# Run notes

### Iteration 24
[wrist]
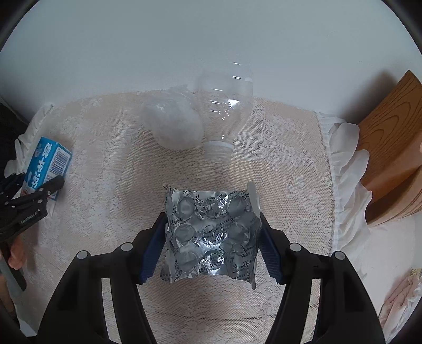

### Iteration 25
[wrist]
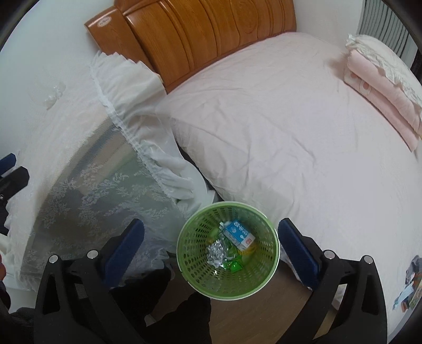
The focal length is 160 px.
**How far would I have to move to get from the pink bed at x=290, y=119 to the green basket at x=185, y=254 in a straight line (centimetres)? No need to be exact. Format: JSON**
{"value_cm": 56}

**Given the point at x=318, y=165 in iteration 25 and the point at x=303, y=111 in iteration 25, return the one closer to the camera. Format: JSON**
{"value": "point at x=318, y=165 in iteration 25"}

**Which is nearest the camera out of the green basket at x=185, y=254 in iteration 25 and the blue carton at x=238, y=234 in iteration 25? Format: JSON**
{"value": "green basket"}

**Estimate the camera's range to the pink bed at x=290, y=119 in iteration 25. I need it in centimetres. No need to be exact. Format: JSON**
{"value_cm": 51}

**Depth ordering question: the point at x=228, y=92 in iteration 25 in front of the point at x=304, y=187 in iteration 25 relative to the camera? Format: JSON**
{"value": false}

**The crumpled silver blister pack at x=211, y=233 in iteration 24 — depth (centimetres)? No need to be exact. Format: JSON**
{"value_cm": 10}

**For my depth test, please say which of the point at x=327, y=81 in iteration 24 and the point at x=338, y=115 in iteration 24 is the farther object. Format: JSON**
{"value": "point at x=338, y=115 in iteration 24"}

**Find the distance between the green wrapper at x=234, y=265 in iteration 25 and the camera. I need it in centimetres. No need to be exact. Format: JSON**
{"value_cm": 54}

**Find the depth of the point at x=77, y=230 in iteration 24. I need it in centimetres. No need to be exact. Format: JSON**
{"value_cm": 14}

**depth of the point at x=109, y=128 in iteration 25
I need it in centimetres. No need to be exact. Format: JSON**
{"value_cm": 21}

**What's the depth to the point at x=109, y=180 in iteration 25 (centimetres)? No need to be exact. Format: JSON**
{"value_cm": 26}

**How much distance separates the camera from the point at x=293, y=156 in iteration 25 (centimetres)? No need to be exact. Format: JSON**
{"value_cm": 46}

